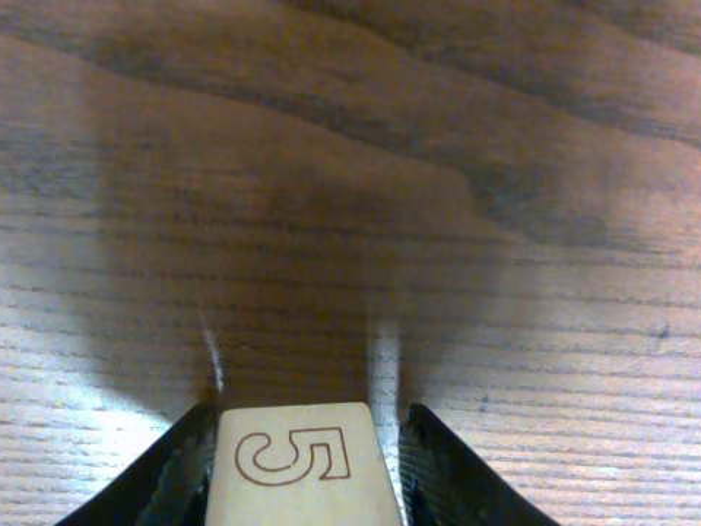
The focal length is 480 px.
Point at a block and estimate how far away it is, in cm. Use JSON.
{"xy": [298, 466], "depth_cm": 7.9}
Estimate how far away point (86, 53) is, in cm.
6.9
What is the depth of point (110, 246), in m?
0.080
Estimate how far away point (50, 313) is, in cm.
8.4
